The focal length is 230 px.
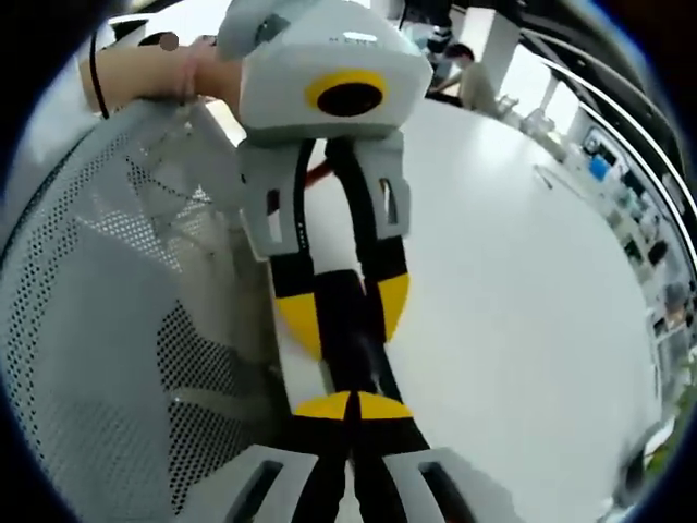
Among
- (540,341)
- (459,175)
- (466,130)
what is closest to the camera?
(540,341)

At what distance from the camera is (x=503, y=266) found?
20.7 cm

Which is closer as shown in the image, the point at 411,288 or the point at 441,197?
the point at 411,288

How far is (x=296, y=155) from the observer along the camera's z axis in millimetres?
100

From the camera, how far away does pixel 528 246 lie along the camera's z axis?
0.233m

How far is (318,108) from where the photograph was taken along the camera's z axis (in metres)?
0.064

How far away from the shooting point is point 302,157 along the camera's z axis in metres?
0.104

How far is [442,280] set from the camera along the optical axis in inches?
7.36

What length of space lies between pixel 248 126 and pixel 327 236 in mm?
129

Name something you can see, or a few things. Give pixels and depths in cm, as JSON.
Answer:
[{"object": "remote", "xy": [347, 327], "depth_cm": 14.2}]

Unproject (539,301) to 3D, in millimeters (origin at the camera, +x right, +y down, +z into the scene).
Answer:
(209, 24, 190)

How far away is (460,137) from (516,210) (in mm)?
240

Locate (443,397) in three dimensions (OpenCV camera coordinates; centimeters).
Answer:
(6.5, 8.2, 13.6)

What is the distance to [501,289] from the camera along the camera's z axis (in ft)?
0.625

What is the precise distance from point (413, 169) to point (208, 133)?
24.8cm

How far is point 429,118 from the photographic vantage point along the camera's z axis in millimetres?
435

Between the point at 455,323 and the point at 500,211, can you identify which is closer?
the point at 455,323

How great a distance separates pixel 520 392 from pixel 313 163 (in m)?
0.325
